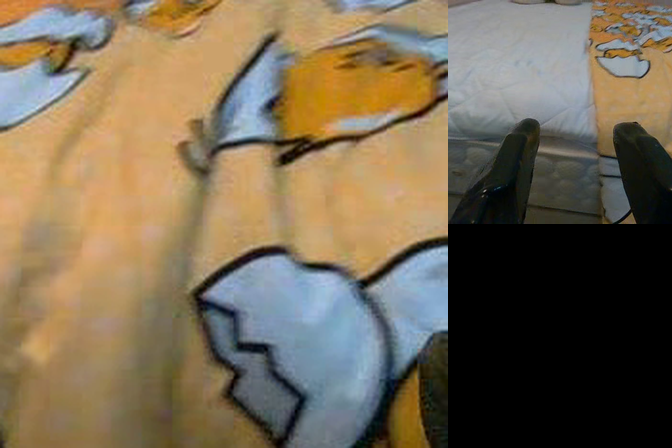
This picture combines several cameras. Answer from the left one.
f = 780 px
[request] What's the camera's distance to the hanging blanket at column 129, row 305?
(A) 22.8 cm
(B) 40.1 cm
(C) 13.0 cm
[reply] (B)
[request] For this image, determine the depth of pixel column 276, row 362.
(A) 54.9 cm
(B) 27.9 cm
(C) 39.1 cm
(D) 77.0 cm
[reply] (C)
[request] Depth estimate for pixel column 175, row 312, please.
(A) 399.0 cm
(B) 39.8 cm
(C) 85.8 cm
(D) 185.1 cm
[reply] (B)
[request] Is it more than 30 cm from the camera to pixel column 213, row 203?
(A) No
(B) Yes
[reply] (B)
